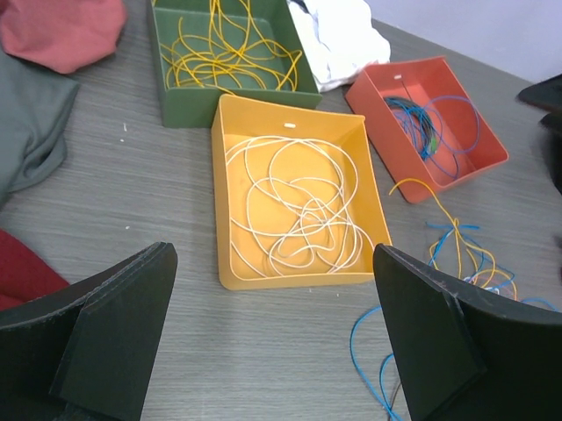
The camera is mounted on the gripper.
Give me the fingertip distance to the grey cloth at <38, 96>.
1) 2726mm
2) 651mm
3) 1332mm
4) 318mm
4
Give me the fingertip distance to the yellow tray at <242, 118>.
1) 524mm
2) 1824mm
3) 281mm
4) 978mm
3
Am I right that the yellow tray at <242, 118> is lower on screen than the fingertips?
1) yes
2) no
2
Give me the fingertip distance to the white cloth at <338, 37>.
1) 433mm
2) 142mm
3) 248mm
1
